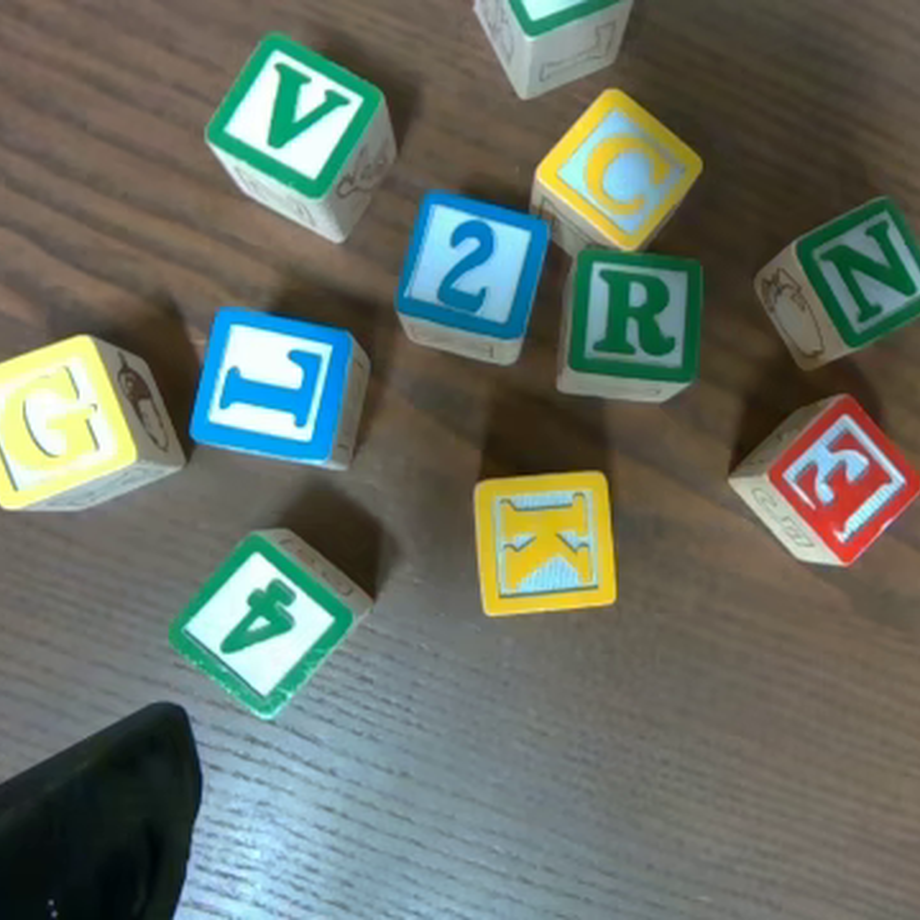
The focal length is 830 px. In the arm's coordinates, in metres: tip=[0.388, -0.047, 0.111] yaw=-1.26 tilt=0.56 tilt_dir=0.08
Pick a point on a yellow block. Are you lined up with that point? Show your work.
Yellow block: at (545, 563)
Going straight down, the gripper lands at: (513, 634)
Error right in the picture ≈ 0.005 m
Error up in the picture ≈ 0.019 m
Picture right, in the arm's axes = (cos(yaw), sin(yaw)) = (cos(-1.26), sin(-1.26)) = (0.306, -0.952)
Picture up, in the arm's axes = (-sin(yaw), cos(yaw)) = (0.952, 0.306)
Move = error right · picture right + error up · picture up = 0.005 · (0.306, -0.952) + 0.019 · (0.952, 0.306) = (0.020, 0.001) m
Goal = tip + move = (0.388, -0.047) + (0.020, 0.001) = (0.408, -0.046) m
Distance to move = √(0.020² + 0.001²) = 0.02002 m
Lined up (within 0.02 m)? 0.02002 ≥ 0.02, so no
